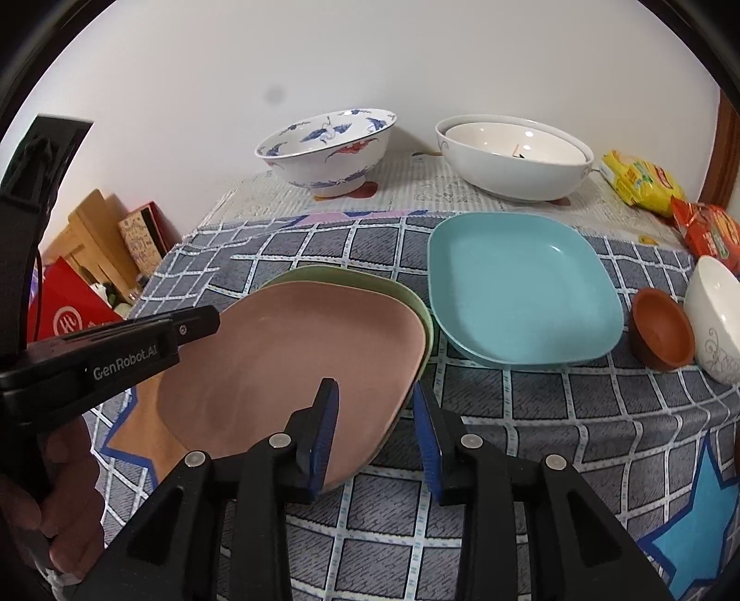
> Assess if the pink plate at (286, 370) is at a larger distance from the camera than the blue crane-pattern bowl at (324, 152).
no
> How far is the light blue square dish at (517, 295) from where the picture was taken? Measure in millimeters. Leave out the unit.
194
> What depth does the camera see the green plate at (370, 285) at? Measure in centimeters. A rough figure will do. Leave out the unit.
18
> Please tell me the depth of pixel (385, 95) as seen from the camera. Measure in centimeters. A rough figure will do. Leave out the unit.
33
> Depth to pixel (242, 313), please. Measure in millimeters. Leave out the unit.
184
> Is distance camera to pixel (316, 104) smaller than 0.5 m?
yes
